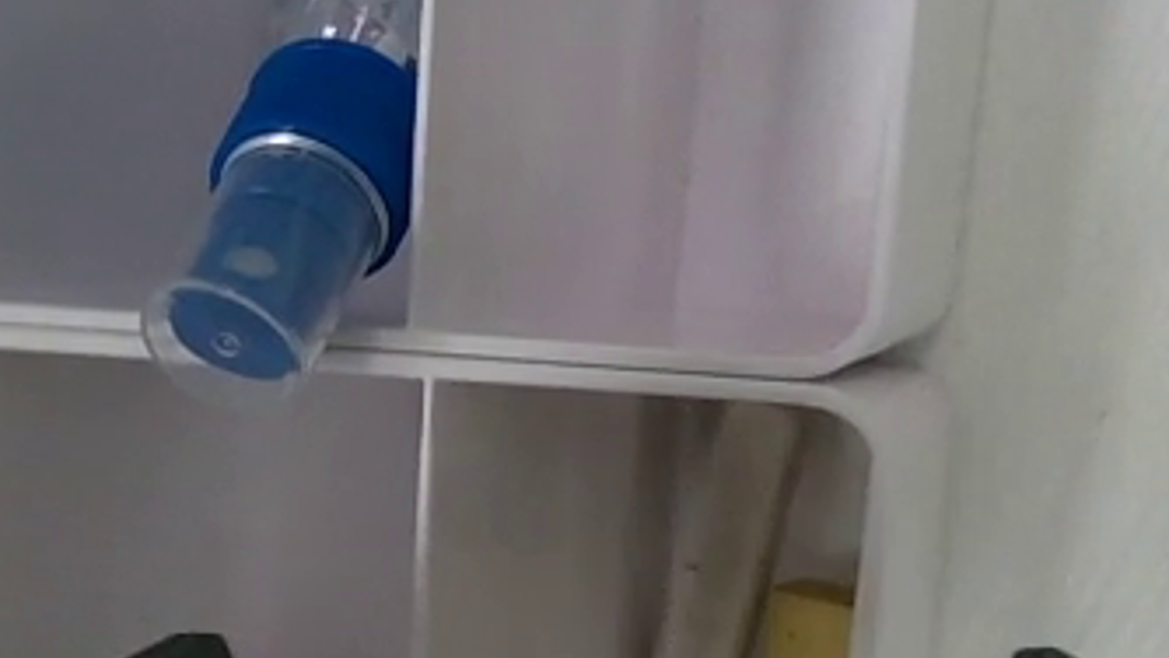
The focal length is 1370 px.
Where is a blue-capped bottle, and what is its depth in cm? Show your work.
Pixel: (313, 159)
Opposite edges: (252, 78), (411, 150)
Size in pixels = √((411 - 252)² + (150 - 78)²) = 175 px
Physical size ≈ 1.9 cm
Depth = focal length × physical size / size in pixels = 1370 × 1.9 / 175 = 14.9 cm
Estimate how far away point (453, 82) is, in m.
0.148
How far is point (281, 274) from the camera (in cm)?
13.5
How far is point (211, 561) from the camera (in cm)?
18.7
